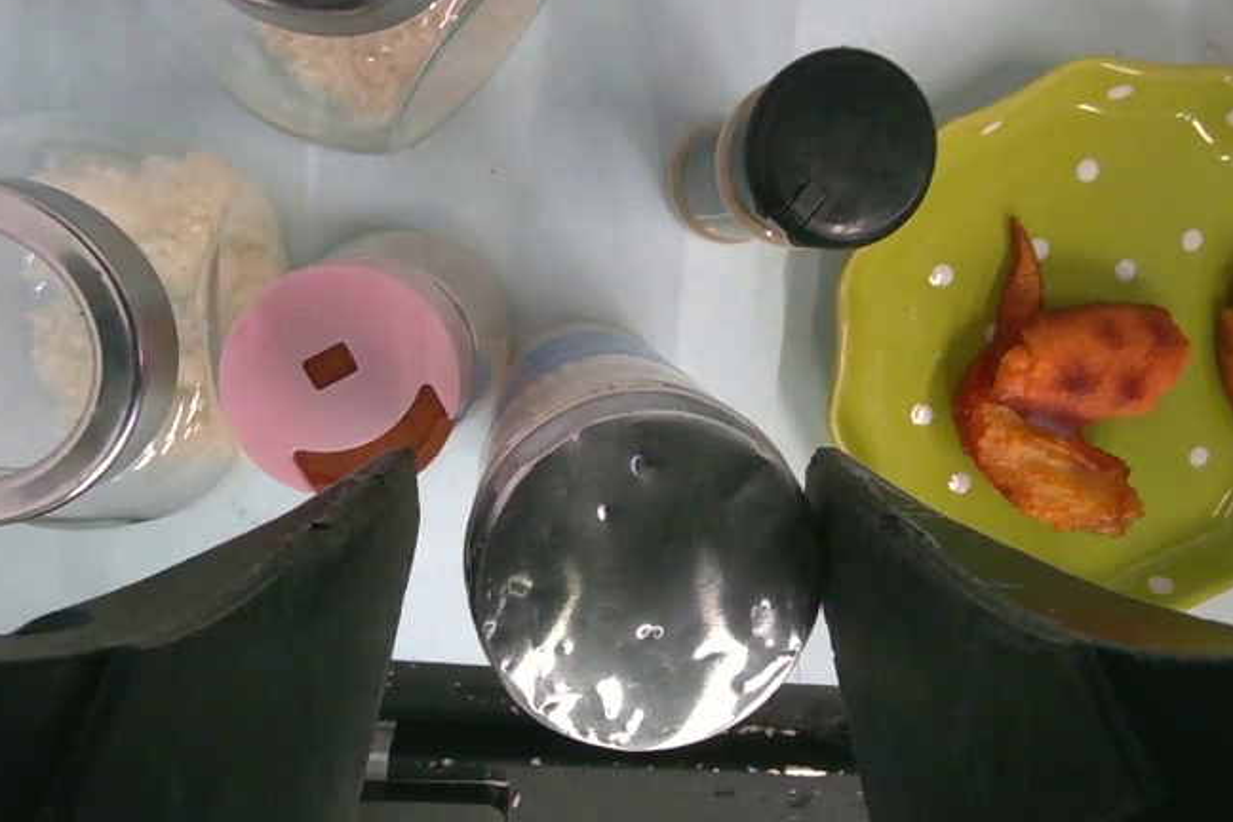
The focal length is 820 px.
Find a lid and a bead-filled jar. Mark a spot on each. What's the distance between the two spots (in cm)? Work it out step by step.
Lid: at (840, 145), depth ~ 16.6 cm
Bead-filled jar: at (352, 12), depth ~ 15.6 cm
Offset in the image plane ~ 9.9 cm
Depth offset = 16.6 - 15.6 = 1.0 cm
Total distance = sqrt(offset in the image plane**2 + depth offset**2) = sqrt(9.9**2 + 1.0**2) = 10.0 cm
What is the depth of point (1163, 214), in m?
0.278
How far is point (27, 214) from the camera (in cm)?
15.2
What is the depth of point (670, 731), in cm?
12.7
